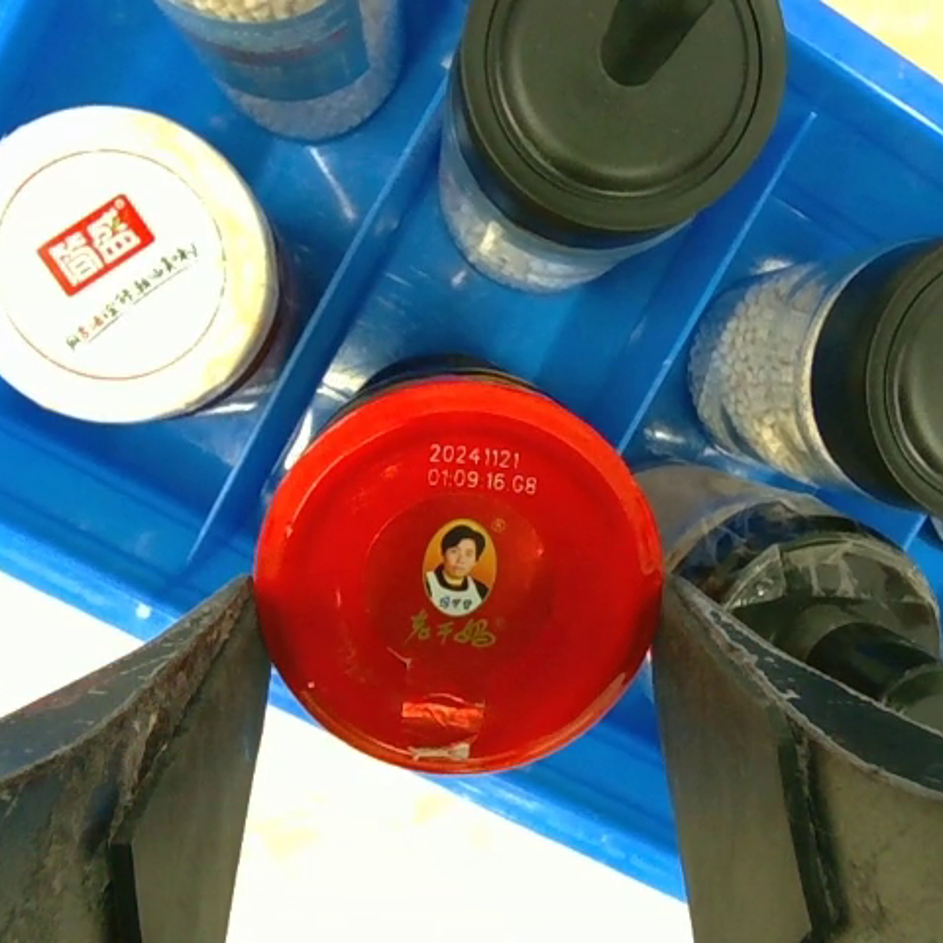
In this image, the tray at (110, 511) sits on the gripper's left.
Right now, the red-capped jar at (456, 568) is 1.7 cm from the gripper tips.
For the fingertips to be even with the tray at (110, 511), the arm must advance 5.7 cm.
